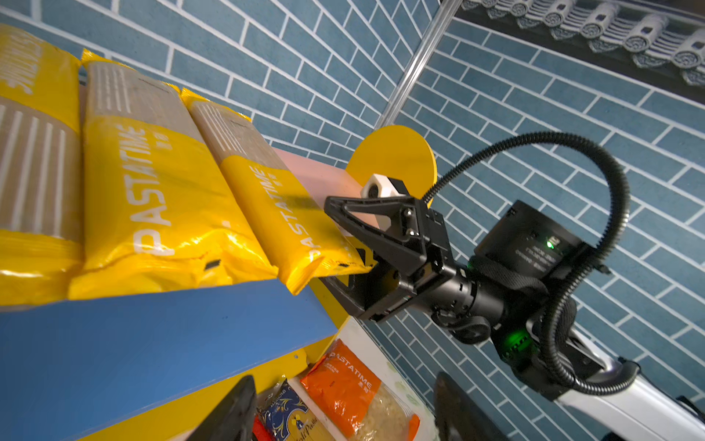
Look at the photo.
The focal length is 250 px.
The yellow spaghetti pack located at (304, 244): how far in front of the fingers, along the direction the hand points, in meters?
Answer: 0.097 meters
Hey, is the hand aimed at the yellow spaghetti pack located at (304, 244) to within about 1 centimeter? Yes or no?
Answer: No
